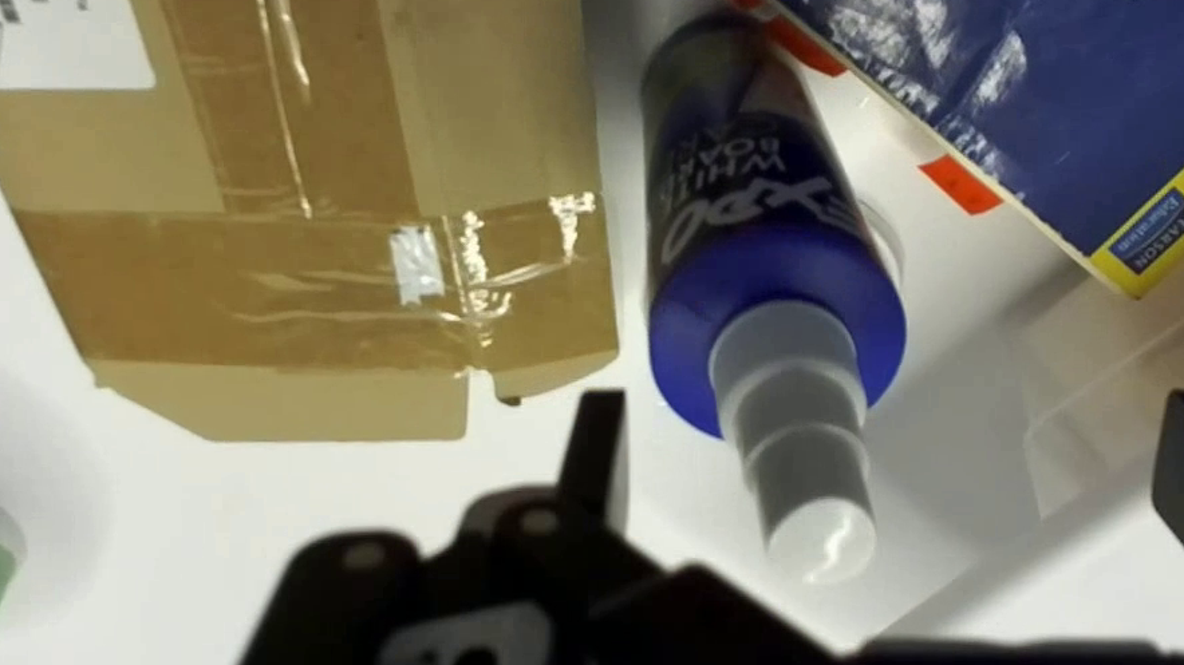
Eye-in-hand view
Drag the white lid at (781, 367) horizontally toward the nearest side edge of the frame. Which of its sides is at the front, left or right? right
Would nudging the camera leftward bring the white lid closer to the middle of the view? no
